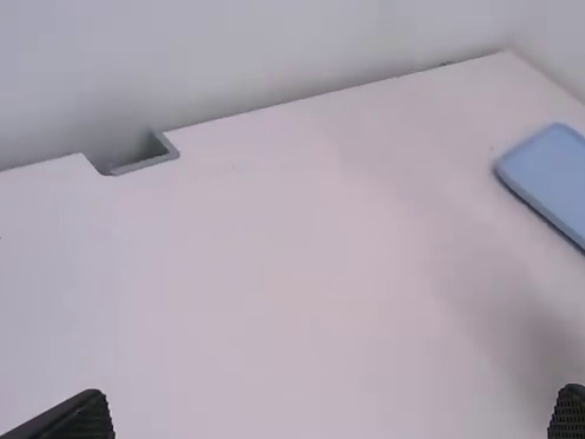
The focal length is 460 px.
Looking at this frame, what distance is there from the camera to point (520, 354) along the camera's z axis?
1.159ft

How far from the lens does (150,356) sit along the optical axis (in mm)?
267

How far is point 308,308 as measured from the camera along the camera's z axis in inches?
12.69

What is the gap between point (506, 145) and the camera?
1.965 feet

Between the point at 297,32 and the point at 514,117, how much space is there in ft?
1.27

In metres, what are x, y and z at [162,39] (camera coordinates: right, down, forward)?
(-0.099, -0.137, 0.367)

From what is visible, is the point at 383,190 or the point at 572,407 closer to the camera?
the point at 572,407

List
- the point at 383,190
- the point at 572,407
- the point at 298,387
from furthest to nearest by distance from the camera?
the point at 383,190
the point at 298,387
the point at 572,407

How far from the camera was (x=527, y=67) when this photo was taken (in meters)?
0.85

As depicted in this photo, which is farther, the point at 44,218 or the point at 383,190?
the point at 383,190

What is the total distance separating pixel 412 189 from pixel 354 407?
0.811 ft

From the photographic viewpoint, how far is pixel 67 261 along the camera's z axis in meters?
0.29

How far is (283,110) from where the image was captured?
0.49 metres

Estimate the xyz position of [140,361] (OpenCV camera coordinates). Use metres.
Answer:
(-0.086, 0.081, 0.264)

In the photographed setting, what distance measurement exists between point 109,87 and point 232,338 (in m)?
0.21

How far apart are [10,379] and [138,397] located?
0.06m

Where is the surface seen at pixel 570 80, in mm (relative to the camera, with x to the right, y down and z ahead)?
(509, -255, 814)

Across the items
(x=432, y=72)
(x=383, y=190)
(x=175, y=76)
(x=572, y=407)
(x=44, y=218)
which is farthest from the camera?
(x=432, y=72)

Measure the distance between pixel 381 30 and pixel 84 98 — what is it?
35.7 centimetres

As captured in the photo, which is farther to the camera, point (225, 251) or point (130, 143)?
point (130, 143)

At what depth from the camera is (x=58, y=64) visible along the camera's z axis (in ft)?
1.07

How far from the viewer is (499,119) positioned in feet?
2.13

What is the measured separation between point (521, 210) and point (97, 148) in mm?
434
